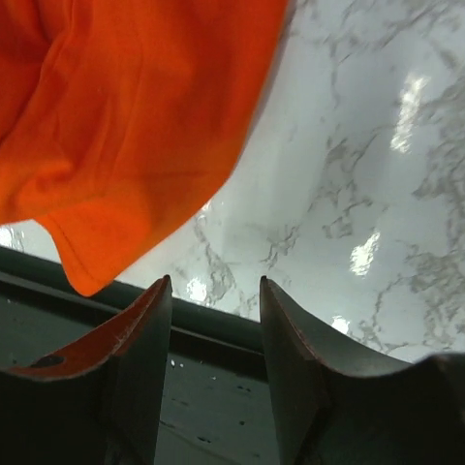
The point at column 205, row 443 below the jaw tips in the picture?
Yes.
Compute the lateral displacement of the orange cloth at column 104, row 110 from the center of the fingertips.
4.2 centimetres to the left.
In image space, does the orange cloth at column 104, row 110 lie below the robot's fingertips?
No.
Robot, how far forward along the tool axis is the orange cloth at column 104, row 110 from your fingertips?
4.9 centimetres.
